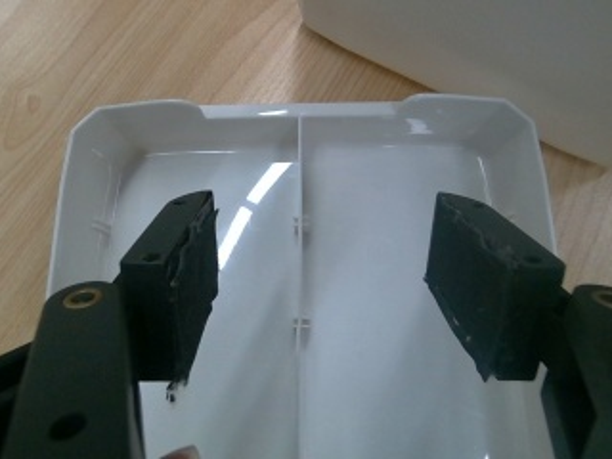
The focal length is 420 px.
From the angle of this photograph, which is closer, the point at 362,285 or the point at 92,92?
the point at 362,285

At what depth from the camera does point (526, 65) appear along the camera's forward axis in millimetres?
142

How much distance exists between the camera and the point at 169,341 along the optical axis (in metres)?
0.080

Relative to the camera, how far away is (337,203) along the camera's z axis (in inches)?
6.85

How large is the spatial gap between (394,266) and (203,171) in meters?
0.090

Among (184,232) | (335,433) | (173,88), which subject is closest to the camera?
(184,232)

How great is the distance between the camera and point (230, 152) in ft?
0.588

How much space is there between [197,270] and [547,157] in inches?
6.25

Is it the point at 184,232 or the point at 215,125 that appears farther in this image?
the point at 215,125

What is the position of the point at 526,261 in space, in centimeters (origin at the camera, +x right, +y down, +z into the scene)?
(4.2, 0.6, 7.9)

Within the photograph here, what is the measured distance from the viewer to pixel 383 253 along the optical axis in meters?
0.169

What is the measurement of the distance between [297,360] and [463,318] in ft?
0.259

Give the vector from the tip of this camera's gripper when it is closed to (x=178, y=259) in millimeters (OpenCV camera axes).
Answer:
(-28, 10, -25)

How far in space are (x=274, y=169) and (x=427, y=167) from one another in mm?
65

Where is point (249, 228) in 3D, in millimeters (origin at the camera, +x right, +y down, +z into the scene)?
(-23, 0, 172)

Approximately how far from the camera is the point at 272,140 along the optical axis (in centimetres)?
17.7

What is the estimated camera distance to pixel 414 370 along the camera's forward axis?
0.159 m

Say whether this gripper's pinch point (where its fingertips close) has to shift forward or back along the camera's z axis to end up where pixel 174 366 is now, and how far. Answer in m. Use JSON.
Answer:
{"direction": "back", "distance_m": 0.027}

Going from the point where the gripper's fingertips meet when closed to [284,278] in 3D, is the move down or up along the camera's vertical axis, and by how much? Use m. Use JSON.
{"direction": "down", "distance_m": 0.024}

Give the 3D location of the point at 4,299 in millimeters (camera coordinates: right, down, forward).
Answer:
(-123, 29, 166)

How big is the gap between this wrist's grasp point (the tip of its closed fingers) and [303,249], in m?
0.063

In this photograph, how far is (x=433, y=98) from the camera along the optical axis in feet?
0.493

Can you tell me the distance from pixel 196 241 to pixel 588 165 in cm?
17.1

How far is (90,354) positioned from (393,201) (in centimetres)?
13.6

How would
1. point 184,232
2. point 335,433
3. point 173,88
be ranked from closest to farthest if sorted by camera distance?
point 184,232
point 335,433
point 173,88

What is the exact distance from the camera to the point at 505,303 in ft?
0.262

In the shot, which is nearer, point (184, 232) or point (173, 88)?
point (184, 232)
